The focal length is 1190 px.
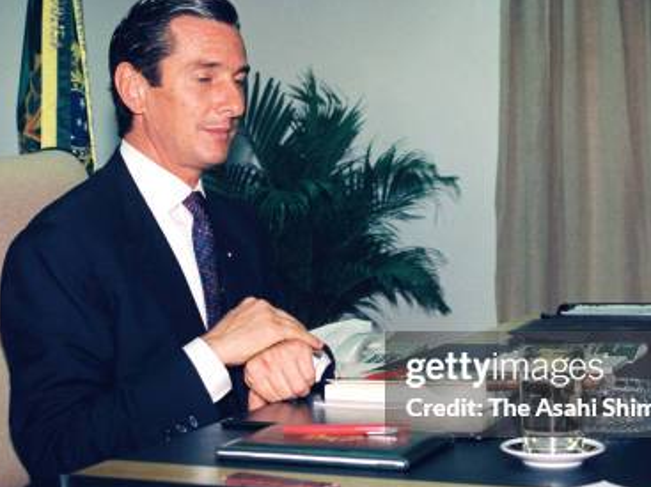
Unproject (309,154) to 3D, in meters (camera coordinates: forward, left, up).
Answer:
(4.26, 0.06, 0.32)

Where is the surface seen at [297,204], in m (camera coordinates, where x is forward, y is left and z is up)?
(4.10, 0.10, 0.13)

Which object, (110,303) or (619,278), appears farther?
(619,278)

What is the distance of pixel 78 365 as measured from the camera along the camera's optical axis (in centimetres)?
174

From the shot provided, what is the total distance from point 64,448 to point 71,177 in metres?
0.58

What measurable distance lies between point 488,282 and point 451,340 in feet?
8.67

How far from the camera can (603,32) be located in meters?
4.67

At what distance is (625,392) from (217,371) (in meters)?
0.57

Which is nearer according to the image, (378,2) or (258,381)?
(258,381)

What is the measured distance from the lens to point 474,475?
1277mm

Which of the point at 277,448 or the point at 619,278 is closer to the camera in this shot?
the point at 277,448

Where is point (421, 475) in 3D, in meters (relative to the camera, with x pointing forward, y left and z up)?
(1.27, -0.10, -0.25)

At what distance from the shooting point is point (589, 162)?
15.4 ft

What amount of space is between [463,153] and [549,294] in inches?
27.0

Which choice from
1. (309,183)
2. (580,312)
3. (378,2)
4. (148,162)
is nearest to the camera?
(148,162)

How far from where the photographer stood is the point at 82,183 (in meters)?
1.98

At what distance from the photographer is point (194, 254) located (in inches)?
81.8

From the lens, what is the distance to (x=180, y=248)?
2.07m

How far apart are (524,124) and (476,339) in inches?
97.5

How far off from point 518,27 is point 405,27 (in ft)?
1.65

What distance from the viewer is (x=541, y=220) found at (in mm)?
4799

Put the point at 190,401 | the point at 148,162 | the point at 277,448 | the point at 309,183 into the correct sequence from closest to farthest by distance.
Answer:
the point at 277,448 → the point at 190,401 → the point at 148,162 → the point at 309,183

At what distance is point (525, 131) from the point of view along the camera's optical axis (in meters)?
4.79
